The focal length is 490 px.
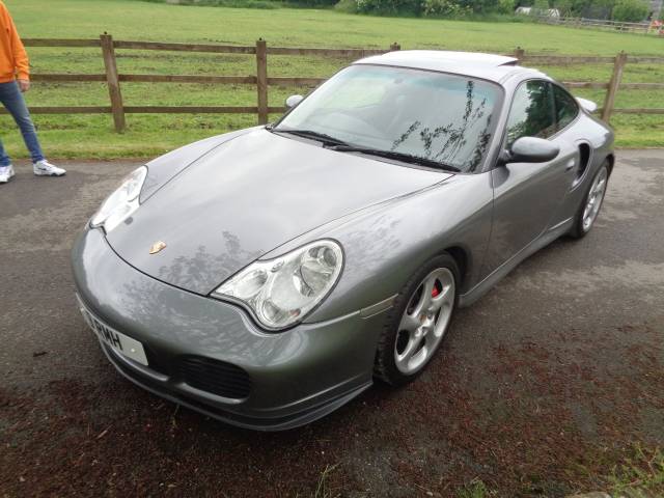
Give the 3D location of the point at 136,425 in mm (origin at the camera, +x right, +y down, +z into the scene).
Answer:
(-840, 759, 2100)

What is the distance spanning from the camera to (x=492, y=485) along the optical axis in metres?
1.94

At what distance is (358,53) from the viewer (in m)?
7.75

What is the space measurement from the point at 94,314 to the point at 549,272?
3.17m

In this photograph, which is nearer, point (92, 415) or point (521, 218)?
point (92, 415)

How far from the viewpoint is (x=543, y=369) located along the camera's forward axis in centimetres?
264

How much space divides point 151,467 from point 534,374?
6.32 feet

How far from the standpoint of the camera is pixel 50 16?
30.3 meters

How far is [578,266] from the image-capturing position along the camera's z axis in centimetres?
388

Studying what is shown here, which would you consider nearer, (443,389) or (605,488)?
(605,488)

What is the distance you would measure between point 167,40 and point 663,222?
20.8 metres

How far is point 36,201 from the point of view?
455 centimetres

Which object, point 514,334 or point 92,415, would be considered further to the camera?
point 514,334

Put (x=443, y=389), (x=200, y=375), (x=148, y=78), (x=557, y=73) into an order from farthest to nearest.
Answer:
(x=557, y=73), (x=148, y=78), (x=443, y=389), (x=200, y=375)

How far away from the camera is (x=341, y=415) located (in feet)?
7.34

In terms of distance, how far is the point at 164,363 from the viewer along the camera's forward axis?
73.0 inches

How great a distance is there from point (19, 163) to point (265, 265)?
501 centimetres

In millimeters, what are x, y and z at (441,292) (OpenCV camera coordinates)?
(567, 223, 2535)

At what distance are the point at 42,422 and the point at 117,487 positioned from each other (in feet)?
1.74

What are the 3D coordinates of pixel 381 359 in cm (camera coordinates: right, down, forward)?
(22, 48, 214)

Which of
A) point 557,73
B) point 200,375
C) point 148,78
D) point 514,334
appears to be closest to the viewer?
point 200,375

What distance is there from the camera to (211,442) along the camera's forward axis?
2.04m

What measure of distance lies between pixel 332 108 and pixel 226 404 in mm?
2078
